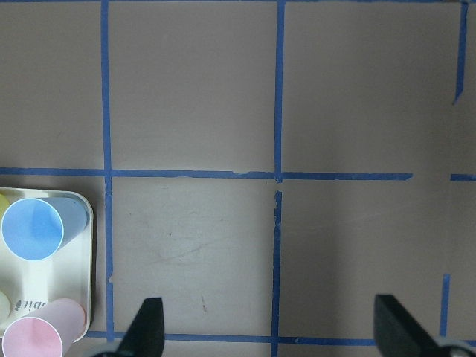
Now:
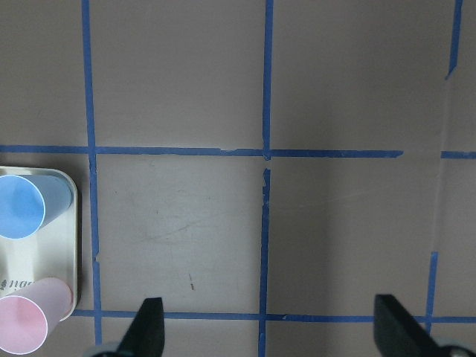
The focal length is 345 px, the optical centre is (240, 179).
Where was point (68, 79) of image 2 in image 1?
[86, 105]
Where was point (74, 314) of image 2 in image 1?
[87, 335]
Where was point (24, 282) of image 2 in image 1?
[39, 303]
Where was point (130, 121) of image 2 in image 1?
[145, 145]
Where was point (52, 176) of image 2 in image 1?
[69, 198]
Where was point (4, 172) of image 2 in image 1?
[23, 195]
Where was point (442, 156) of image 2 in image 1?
[451, 179]
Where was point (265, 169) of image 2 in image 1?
[277, 192]
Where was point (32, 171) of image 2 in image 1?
[50, 193]
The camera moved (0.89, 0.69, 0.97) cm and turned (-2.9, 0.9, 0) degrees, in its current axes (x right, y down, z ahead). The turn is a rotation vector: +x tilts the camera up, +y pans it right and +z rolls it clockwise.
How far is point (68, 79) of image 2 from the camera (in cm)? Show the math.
In image 1: (86, 105)
Lens distortion: small
Without the rotation = (86, 105) rotated by (2.9, -0.9, 0) degrees = (78, 86)
Shift in x = 78 − 68 = 10 px
Pixels from centre = 78 − 240 = -162 px
Depth = (focal length × move right − pixels from centre × move ahead) / shift = (345 × 0.89 − (-162) × 0.97) / 10 = (307.05 − (-157.14)) / 10 = 464.19 / 10 = 46.4 cm
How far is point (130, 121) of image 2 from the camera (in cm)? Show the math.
In image 1: (145, 145)
Lens distortion: small
Without the rotation = (145, 145) rotated by (2.9, -0.9, 0) degrees = (139, 127)
Shift in x = 139 − 130 = 9 px, too small to triangulate
Depth by eye ≈ 46.8 cm
